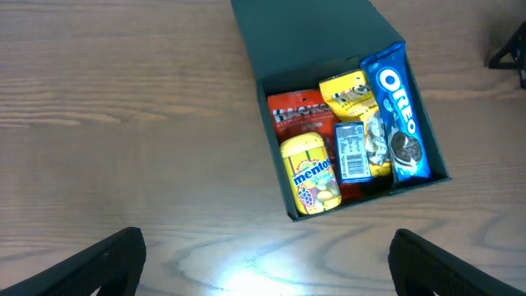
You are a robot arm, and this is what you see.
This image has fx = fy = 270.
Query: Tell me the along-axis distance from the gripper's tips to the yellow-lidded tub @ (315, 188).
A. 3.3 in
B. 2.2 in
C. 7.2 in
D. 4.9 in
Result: C.
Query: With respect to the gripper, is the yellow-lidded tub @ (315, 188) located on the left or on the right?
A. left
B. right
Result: B.
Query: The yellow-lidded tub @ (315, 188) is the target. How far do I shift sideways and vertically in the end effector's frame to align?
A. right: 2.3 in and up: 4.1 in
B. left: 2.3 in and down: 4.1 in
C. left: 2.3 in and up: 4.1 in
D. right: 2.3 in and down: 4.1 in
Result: D.
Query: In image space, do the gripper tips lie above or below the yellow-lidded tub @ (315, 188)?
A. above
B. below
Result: B.
